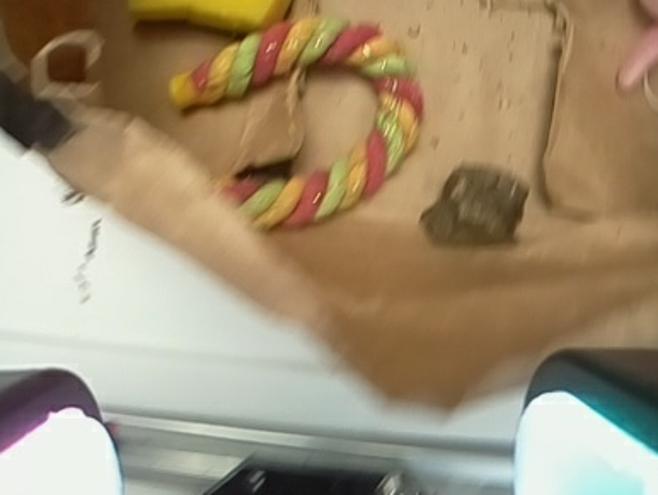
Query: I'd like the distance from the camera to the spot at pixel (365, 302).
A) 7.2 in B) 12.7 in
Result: A) 7.2 in
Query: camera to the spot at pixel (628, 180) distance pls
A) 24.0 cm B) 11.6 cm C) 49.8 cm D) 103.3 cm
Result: A) 24.0 cm
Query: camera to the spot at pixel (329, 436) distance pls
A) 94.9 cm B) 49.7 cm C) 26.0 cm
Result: C) 26.0 cm
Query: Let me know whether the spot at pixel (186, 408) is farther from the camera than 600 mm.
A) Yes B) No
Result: B) No
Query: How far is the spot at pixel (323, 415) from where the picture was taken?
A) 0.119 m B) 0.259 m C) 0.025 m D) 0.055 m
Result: B) 0.259 m
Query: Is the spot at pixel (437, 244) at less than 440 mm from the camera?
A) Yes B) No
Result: A) Yes
